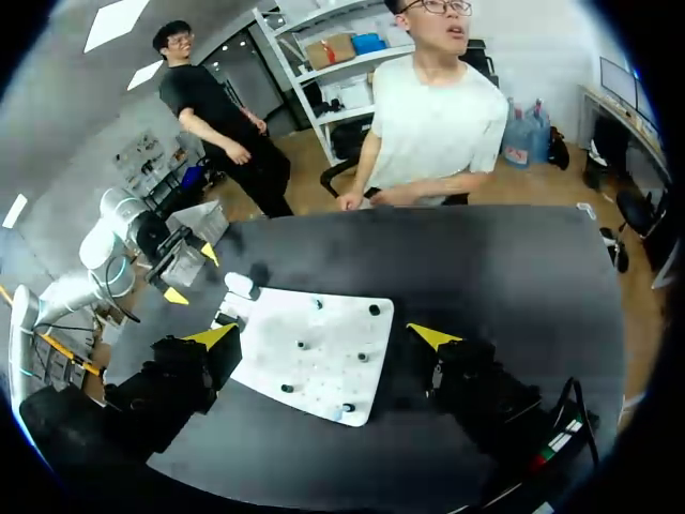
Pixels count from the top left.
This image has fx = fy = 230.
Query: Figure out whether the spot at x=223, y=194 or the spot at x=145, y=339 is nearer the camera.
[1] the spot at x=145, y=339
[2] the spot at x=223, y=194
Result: [1] the spot at x=145, y=339
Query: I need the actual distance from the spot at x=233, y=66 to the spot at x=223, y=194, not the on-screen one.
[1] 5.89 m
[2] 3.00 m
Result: [2] 3.00 m
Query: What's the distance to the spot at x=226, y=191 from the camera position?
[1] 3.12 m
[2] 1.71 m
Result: [1] 3.12 m
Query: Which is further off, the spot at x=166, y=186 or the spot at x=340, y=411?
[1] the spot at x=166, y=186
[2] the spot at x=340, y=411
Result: [1] the spot at x=166, y=186
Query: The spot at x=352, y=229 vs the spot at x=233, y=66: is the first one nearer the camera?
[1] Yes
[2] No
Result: [1] Yes
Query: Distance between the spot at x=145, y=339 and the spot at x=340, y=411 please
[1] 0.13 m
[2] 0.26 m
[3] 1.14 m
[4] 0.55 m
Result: [4] 0.55 m
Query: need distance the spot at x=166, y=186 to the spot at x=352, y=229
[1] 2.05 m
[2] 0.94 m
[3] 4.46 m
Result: [3] 4.46 m
